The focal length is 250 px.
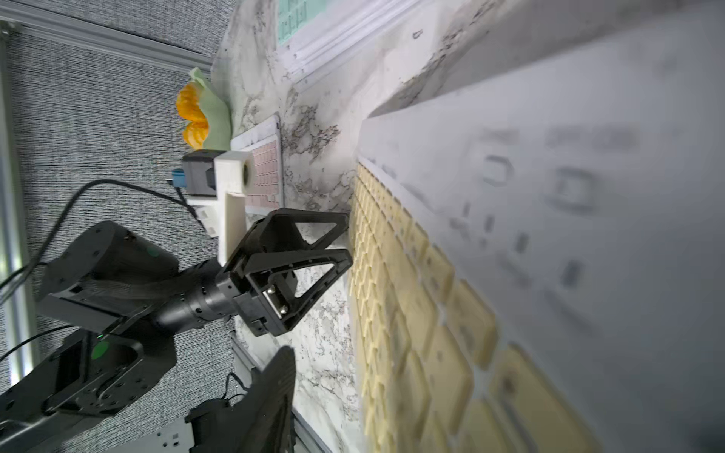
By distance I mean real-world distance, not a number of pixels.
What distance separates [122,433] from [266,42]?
2.951 feet

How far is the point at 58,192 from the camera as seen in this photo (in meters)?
0.568

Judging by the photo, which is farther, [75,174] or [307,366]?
[75,174]

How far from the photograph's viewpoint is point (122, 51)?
0.630m

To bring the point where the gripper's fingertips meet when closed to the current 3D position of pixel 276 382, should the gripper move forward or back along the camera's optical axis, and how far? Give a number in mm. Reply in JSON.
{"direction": "back", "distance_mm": 20}

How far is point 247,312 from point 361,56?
23.8cm

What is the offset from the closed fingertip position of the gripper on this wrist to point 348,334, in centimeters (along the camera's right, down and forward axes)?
(-0.6, 7.4, 20.2)

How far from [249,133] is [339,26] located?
1.036 ft

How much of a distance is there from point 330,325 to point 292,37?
0.314 metres

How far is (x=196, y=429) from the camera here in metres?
0.407

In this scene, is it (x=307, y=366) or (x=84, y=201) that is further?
(x=84, y=201)

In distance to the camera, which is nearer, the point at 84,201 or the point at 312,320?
the point at 312,320

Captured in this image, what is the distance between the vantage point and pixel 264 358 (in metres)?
0.544

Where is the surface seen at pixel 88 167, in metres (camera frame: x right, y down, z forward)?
(-0.626, -0.115, 0.599)

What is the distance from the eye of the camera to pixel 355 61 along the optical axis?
24.7 centimetres

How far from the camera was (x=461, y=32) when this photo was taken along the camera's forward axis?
0.167m

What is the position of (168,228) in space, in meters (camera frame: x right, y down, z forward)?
(-0.505, 0.023, 0.694)

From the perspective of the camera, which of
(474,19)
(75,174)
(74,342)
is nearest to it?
(474,19)

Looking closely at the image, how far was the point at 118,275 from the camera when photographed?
192 millimetres

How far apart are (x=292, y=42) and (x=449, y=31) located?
175 mm

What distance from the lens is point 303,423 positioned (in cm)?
41.5

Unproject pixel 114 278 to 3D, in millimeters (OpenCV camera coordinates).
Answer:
(-179, 41, 190)

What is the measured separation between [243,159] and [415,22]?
166 mm

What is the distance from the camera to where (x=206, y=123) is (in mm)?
539

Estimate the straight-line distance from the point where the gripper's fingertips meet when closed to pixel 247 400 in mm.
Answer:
40

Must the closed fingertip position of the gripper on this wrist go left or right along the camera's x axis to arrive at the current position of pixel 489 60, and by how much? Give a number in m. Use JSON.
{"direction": "right", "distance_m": 0.083}

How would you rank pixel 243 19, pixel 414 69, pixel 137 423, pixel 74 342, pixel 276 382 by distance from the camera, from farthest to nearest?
1. pixel 137 423
2. pixel 243 19
3. pixel 74 342
4. pixel 414 69
5. pixel 276 382
